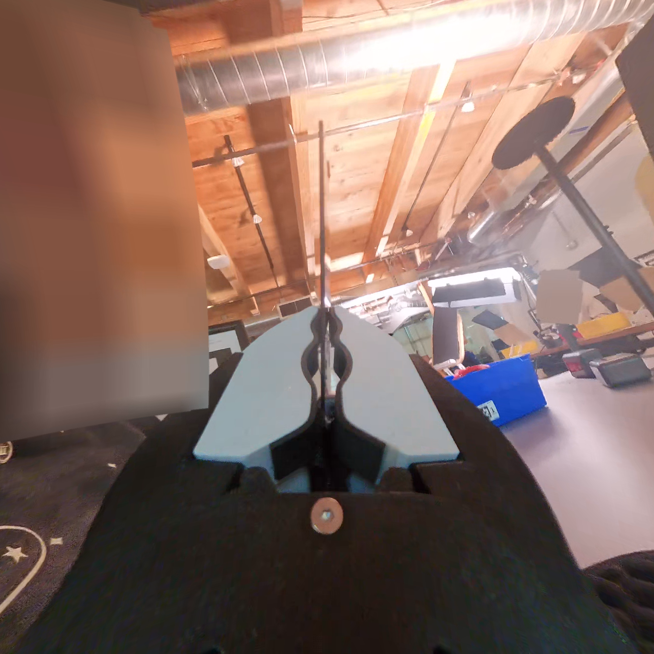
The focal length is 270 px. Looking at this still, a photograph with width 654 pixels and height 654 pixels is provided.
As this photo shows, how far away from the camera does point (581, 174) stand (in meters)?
4.242

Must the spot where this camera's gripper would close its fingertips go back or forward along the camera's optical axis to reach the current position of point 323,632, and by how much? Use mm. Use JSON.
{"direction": "back", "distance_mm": 107}

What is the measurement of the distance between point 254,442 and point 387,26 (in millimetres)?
2348

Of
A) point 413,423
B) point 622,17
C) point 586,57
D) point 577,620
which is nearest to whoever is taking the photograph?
point 577,620

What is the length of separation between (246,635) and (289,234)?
14.553 ft

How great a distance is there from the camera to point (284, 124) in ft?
8.606

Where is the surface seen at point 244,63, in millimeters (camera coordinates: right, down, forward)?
(-447, -1424, 1485)

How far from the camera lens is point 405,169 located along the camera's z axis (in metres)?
3.170

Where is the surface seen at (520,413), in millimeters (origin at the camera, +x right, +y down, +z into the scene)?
(360, 161, 511)

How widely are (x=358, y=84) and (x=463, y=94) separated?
1.294m

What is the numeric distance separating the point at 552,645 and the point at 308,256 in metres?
4.352

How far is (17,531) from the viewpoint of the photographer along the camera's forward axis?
15.5cm

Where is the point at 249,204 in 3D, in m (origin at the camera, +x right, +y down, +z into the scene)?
(-0.920, -1.444, 3.245)

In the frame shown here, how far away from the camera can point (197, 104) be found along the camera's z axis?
1550 mm

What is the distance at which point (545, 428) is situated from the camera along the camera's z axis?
41.2cm

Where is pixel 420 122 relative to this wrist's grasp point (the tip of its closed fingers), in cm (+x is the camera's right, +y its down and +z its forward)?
(89.6, -195.6, 248.6)

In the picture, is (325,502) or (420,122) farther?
(420,122)

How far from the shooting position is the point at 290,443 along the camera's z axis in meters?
0.068

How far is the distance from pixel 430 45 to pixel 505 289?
1772mm

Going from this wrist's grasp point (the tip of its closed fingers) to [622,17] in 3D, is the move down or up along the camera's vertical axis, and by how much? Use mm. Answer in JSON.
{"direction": "up", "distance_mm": 2126}

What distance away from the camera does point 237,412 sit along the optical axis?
0.074 metres

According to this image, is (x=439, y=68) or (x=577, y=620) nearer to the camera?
(x=577, y=620)

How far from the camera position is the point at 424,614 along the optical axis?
39 mm

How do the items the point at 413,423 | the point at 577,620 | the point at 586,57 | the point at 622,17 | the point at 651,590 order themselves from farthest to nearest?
the point at 586,57 > the point at 622,17 > the point at 651,590 > the point at 413,423 > the point at 577,620

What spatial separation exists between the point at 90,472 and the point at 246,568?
0.262 metres

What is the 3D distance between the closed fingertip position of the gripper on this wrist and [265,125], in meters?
3.135

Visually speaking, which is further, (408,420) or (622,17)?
(622,17)
